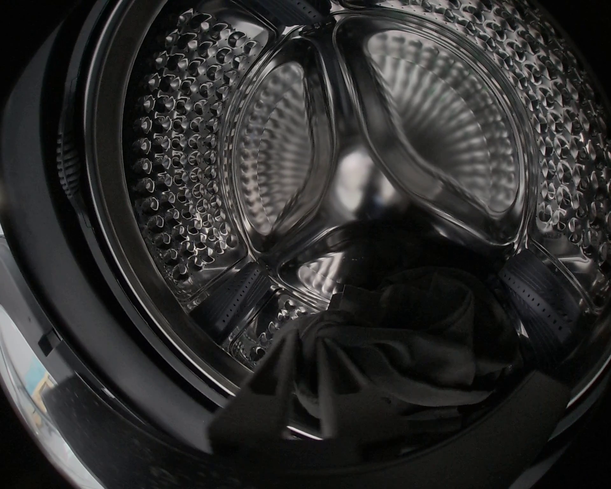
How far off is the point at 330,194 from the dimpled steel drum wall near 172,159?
around 0.232 m
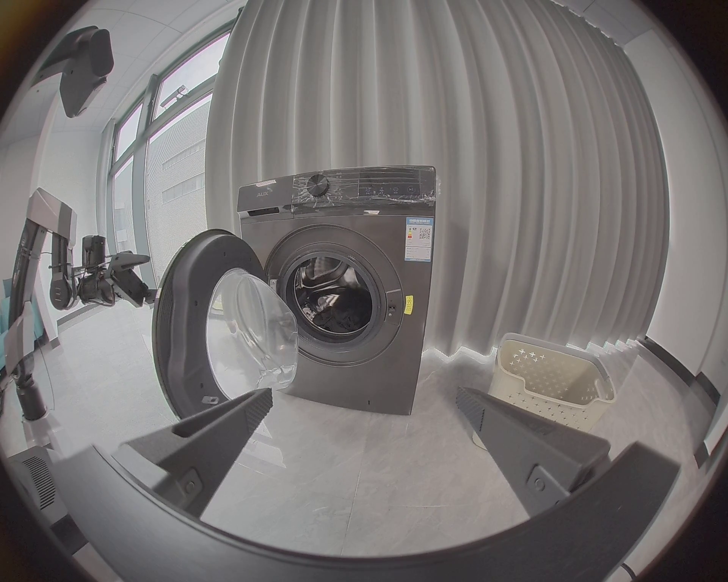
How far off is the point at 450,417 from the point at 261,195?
around 1.023 m
